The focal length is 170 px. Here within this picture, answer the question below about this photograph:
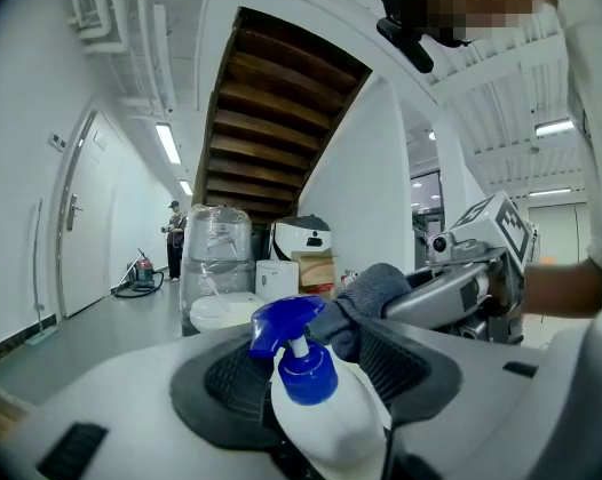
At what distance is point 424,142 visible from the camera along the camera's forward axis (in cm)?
304.3

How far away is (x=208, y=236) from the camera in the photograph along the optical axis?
125.9 centimetres

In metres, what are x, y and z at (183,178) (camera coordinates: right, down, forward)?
(-3.038, -1.551, 3.929)

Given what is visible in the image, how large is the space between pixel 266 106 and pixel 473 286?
74.27 inches

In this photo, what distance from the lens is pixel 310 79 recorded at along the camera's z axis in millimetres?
1274

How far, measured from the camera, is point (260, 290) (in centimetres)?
123.2

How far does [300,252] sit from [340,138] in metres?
1.402

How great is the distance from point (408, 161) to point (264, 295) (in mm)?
1477

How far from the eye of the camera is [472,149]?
185.2 centimetres

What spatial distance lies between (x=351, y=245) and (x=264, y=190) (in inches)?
55.52

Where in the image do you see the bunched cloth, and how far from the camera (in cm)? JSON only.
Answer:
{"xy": [371, 290], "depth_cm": 11.8}

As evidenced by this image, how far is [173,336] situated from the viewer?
1253 millimetres

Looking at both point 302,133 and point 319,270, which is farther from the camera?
point 302,133

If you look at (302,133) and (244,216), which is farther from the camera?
(302,133)

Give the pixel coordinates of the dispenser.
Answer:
(325, 421)

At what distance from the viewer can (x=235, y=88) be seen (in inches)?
47.66

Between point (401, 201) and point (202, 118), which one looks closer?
point (401, 201)

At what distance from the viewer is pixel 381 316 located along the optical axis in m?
0.109

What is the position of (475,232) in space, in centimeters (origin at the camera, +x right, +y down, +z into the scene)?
(17.1, -0.7, 12.2)
